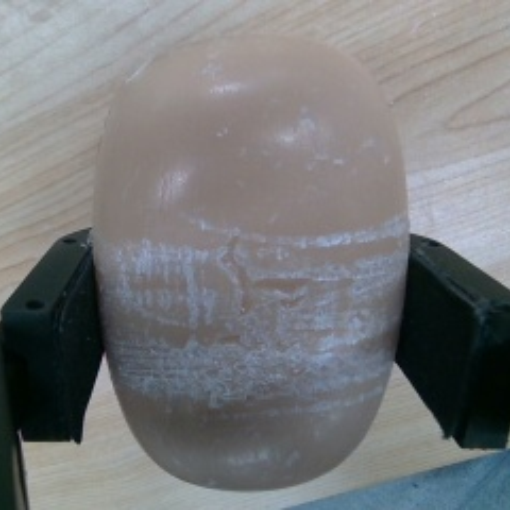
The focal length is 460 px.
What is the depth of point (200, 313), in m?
0.07
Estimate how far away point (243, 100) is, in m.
0.06
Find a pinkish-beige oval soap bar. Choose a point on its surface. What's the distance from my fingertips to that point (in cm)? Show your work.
Where the fingertips would meet: at (237, 285), depth ≈ 11.4 cm
Pinkish-beige oval soap bar: at (249, 234), depth ≈ 6.5 cm
Ahead = object depth - fingertip depth = 6.5 - 11.4 = -4.9 cm
Right of the fingertips ≈ -0.2 cm
Down from the fingertips ≈ -1.0 cm
Total distance = sqrt(ahead^2 + right^2 + down^2) = sqrt((-4.9)^2 + (-0.2)^2 + (-1.0)^2) = 5.0 cm
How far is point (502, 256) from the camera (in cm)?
13.6
